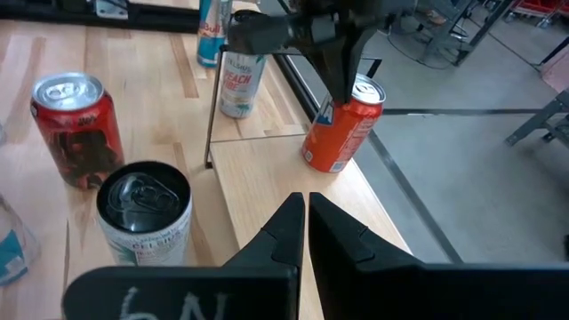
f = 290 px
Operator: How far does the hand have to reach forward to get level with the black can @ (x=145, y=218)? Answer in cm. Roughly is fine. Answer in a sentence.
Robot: The along-axis distance from the fingertips to the black can @ (x=145, y=218) works out to 6 centimeters.
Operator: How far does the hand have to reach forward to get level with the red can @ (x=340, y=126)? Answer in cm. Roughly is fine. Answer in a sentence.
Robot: The along-axis distance from the fingertips to the red can @ (x=340, y=126) works out to 22 centimeters.
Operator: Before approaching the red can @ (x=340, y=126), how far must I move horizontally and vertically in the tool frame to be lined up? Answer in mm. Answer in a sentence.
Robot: The alignment correction needed for the red can @ (x=340, y=126) in the end effector's frame is 53 millimeters to the right and 25 millimeters down.
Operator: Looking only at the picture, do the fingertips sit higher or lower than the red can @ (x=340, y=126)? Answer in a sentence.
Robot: In the picture, the fingertips appear lower than the red can @ (x=340, y=126).
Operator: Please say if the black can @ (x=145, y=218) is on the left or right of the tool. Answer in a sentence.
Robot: To reach the black can @ (x=145, y=218), the hand has to go left.
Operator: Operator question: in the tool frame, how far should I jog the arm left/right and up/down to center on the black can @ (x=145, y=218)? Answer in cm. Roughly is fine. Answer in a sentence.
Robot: The sideways and vertical offset from the gripper's axis to the black can @ (x=145, y=218) is 9 centimeters to the left and 4 centimeters down.
